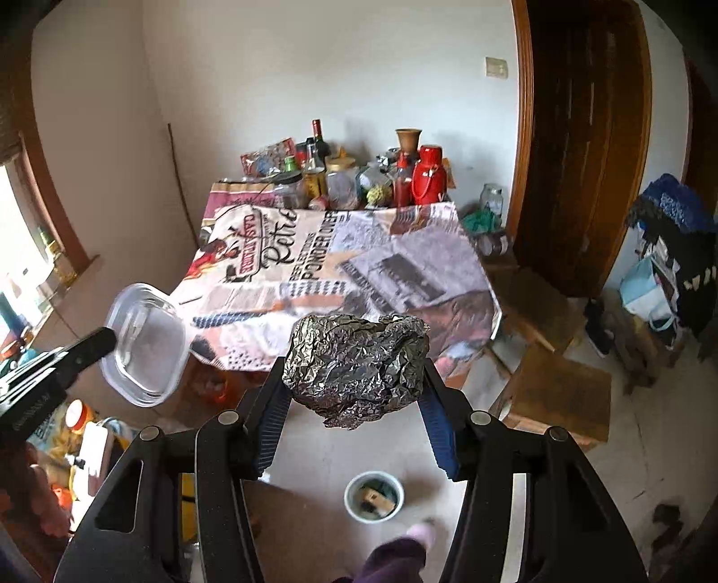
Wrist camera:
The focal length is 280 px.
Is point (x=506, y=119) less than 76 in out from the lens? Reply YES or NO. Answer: YES
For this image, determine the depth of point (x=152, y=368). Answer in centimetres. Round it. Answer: 13 cm.
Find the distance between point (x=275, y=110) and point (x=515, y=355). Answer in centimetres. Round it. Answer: Best guess: 151 cm.
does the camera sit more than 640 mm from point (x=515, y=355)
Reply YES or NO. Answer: YES
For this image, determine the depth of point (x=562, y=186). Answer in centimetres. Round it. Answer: 138 cm from the camera.
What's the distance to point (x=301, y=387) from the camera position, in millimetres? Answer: That's 97 mm.
